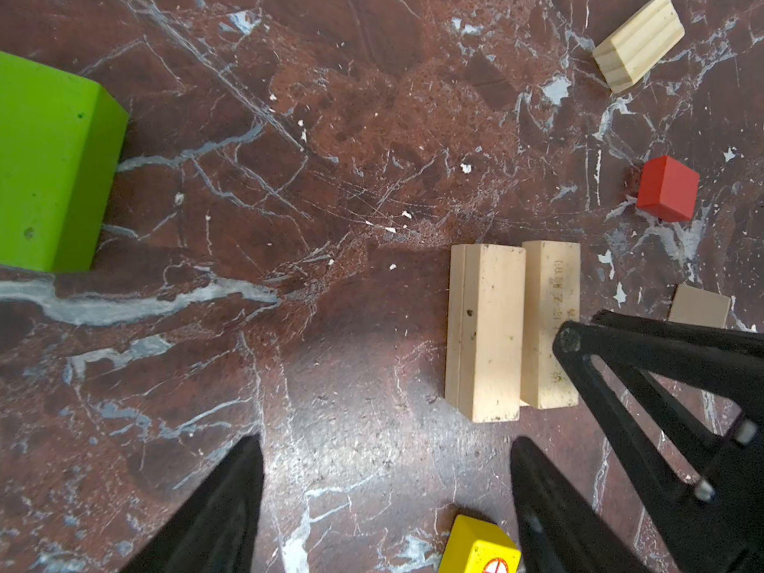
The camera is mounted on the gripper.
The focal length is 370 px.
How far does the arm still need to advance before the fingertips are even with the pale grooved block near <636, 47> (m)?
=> Approx. 0.185 meters.
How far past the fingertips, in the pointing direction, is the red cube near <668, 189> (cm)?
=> Approx. 15.3 centimeters.
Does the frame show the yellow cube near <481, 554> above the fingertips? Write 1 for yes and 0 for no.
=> 0.
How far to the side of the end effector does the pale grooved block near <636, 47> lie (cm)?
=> Right: 15.1 centimeters.
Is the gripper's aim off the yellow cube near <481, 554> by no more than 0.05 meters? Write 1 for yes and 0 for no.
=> 0
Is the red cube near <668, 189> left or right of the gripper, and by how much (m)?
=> Right: 0.174 meters.
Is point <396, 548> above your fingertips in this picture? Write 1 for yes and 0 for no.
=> 0.
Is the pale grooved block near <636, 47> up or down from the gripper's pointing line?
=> Up.
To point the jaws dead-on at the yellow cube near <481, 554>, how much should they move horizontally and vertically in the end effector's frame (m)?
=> Right: 0.044 meters; down: 0.108 meters.
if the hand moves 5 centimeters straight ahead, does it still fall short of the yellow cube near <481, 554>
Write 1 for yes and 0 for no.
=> 0
